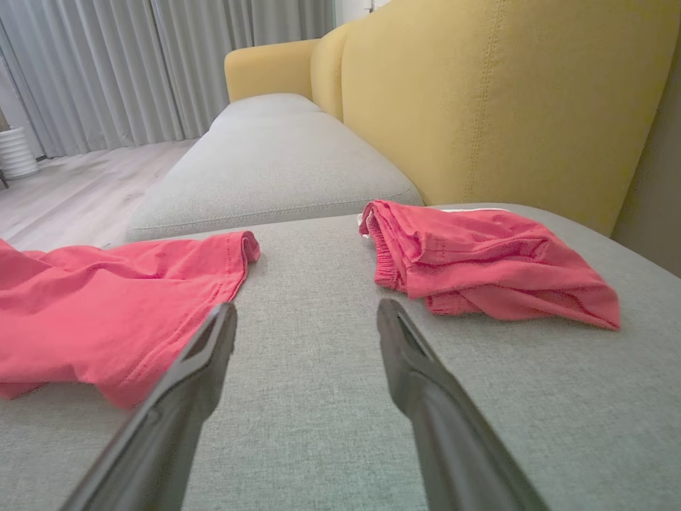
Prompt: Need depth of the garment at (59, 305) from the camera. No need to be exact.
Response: approx. 24 centimeters

